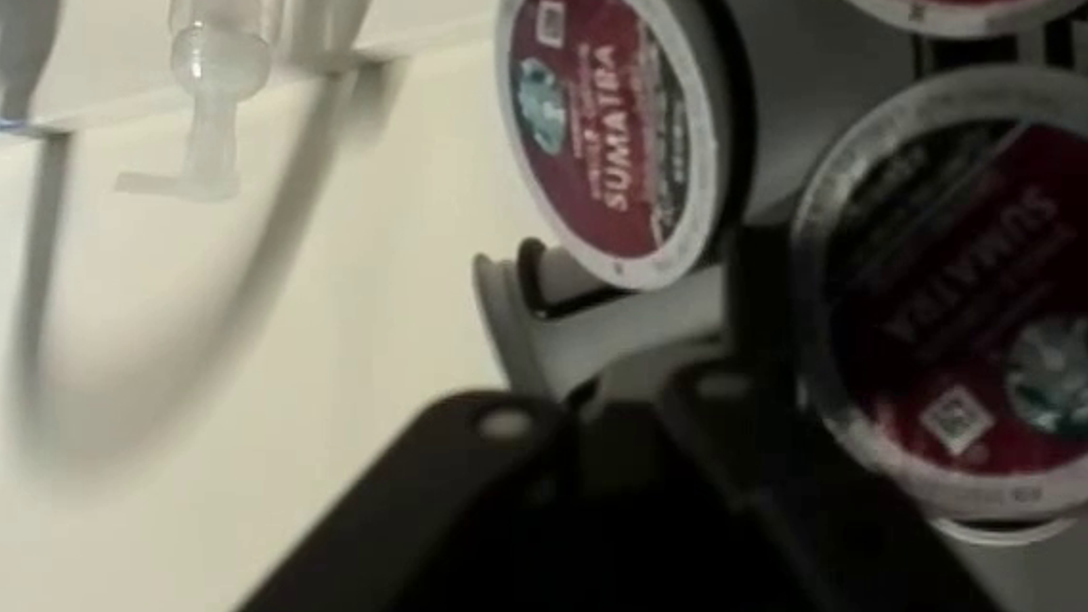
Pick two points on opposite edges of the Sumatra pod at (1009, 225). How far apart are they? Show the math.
True span ~ 5.0 cm
Endpoints: (996, 66), (1035, 520)
Span in pixels = sqrt((1035 - 996)**2 + (520 - 66)**2) = 456 px
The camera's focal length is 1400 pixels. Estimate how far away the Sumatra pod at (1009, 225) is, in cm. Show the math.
Depth = focal length * true span / span in pixels = 1400 * 5.0 / 456 = 15.4 cm
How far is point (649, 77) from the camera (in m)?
0.182
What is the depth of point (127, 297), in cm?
73.9
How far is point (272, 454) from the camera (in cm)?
66.7
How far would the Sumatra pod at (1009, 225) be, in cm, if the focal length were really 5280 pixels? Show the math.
Depth = focal length * true span / span in pixels = 5280 * 5.0 / 456 = 57.9 cm
